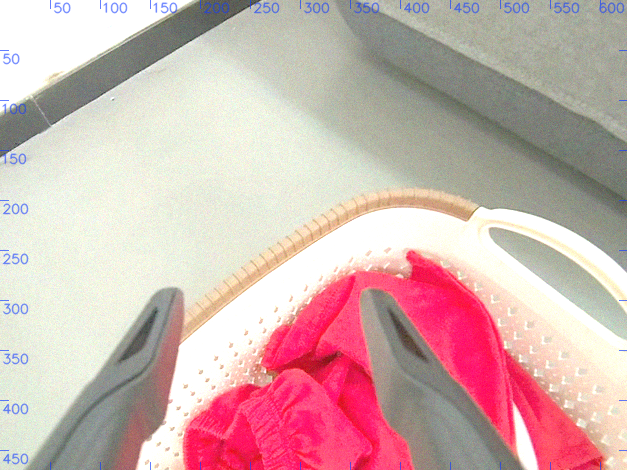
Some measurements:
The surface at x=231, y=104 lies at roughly 56.5 centimeters from the camera.
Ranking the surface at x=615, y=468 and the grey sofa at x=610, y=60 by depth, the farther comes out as the grey sofa at x=610, y=60.
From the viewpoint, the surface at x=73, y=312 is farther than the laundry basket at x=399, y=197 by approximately 13.5 centimeters.
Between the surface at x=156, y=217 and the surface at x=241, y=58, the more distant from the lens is the surface at x=241, y=58.
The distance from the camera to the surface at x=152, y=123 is 55.1 centimeters.
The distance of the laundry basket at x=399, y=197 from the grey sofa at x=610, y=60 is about 19.3 centimeters.
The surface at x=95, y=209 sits 48.2 centimeters from the camera.
